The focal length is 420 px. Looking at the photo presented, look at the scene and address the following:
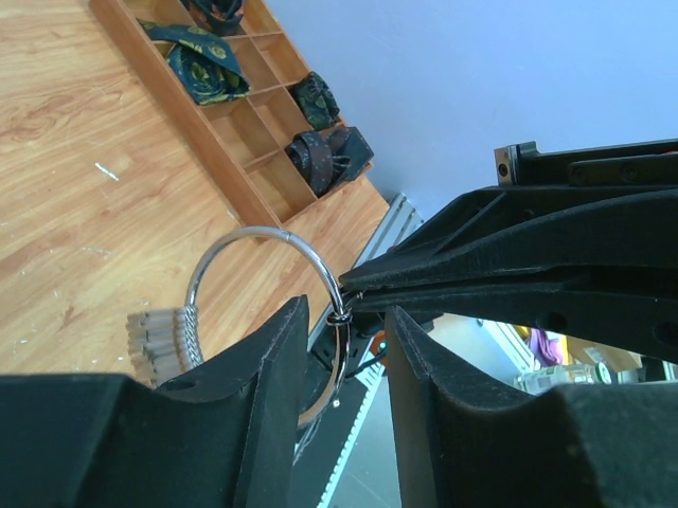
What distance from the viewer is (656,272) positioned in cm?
12.4

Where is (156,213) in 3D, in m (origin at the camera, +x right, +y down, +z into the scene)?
(-0.208, -0.049, 0.452)

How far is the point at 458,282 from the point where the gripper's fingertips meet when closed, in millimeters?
44

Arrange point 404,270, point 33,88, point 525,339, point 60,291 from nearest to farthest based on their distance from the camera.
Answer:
point 404,270 < point 60,291 < point 33,88 < point 525,339

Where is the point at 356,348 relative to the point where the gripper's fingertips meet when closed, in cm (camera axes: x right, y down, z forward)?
(1.6, 10.7, 42.4)

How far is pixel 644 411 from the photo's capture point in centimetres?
3.2

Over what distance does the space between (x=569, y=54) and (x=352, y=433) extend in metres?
0.602

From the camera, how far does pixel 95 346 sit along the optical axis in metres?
0.367

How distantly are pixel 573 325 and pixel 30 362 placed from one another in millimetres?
389

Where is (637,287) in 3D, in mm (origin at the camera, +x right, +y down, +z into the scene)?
(90, 9, 126)

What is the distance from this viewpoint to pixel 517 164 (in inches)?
7.31

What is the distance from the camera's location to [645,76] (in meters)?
0.562

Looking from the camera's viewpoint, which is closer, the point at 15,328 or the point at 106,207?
the point at 15,328

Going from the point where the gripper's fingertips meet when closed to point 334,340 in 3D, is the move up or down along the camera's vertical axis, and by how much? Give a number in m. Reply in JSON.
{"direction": "down", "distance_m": 0.092}

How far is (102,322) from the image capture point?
377 mm

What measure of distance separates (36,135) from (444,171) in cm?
60.6

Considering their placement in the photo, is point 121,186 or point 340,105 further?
point 340,105

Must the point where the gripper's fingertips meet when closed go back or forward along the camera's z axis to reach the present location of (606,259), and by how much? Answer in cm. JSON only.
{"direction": "back", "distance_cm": 2.4}

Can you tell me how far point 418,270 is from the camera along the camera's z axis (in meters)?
0.155

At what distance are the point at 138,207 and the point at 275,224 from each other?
15.2 centimetres

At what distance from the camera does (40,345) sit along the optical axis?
1.113 feet

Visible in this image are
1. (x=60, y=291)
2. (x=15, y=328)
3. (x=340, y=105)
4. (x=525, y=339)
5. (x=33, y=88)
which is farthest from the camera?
(x=525, y=339)

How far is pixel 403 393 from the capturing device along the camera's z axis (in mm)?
90

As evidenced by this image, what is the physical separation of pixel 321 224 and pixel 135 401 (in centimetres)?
59.7

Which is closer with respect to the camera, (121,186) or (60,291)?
(60,291)

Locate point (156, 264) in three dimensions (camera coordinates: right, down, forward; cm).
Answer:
(-19.8, 0.7, 43.2)

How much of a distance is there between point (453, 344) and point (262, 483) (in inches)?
28.52
